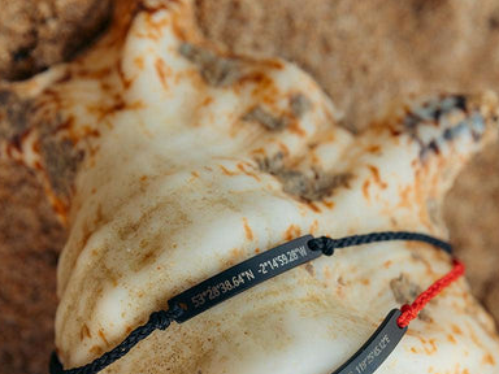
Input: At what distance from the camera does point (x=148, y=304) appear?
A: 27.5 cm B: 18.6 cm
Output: A
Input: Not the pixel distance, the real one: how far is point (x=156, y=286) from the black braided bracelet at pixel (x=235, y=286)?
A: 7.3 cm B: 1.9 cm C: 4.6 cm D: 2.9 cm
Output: B
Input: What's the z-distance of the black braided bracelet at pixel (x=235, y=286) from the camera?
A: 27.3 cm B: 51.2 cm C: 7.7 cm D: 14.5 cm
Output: A
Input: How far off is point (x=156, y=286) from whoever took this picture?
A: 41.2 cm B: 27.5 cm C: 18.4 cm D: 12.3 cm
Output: B
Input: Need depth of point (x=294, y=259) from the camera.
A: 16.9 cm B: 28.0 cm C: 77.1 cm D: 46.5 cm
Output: B
